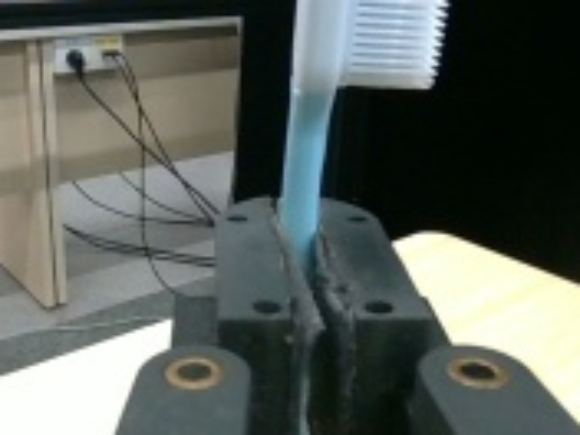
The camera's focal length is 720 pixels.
point 182,93 depth (from camera) (feet) = 5.2
farther of point 268,347 and point 4,252 = point 4,252
depth of point 4,278 (feet) = 5.7
closest to lens, point 258,255 or point 24,212 = point 258,255
